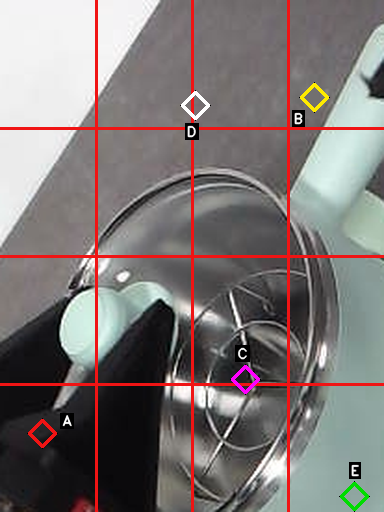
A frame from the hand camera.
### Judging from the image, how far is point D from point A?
40.1 cm

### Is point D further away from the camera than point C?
yes

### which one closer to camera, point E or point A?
point A

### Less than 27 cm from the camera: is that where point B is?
no

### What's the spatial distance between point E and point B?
29.7 cm

